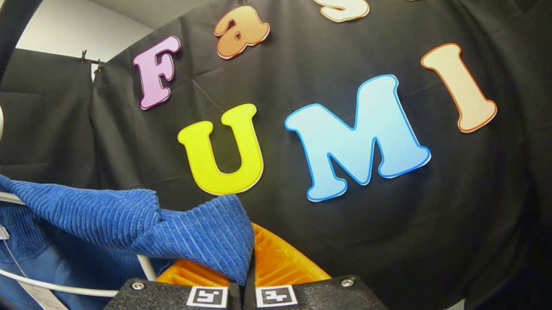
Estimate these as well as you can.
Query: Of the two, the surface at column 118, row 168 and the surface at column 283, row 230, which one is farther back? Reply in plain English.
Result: Looking at the surface at column 118, row 168 and the surface at column 283, row 230, the one further back is the surface at column 118, row 168.
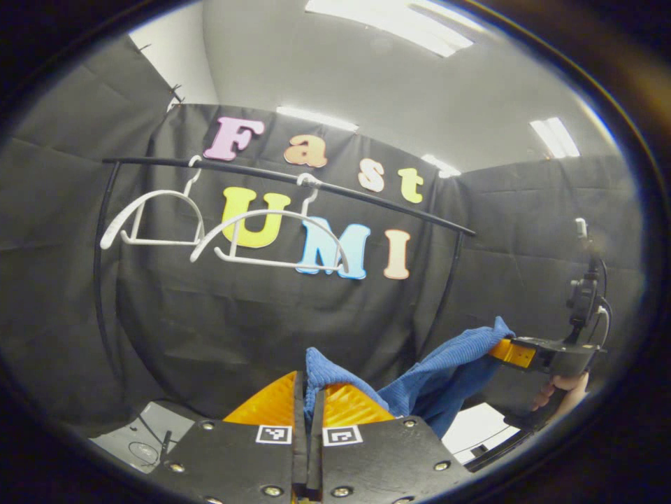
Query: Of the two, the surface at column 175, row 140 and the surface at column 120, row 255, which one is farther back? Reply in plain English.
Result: Looking at the surface at column 175, row 140 and the surface at column 120, row 255, the one further back is the surface at column 175, row 140.
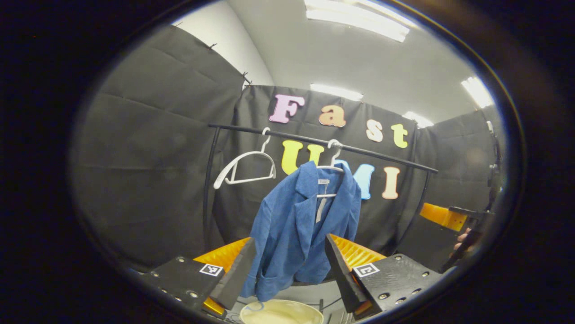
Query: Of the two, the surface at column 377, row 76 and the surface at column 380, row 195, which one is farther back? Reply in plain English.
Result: Looking at the surface at column 377, row 76 and the surface at column 380, row 195, the one further back is the surface at column 377, row 76.
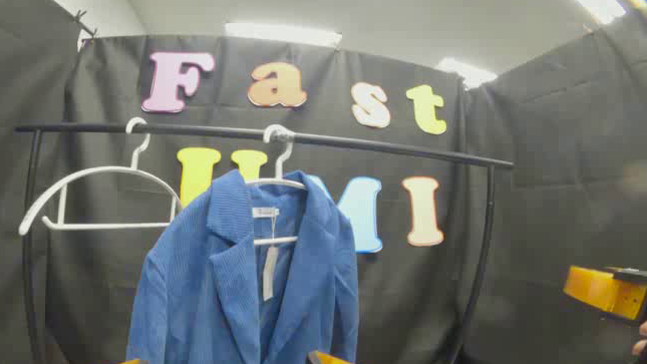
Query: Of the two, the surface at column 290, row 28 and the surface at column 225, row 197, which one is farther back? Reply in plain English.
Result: Looking at the surface at column 290, row 28 and the surface at column 225, row 197, the one further back is the surface at column 290, row 28.
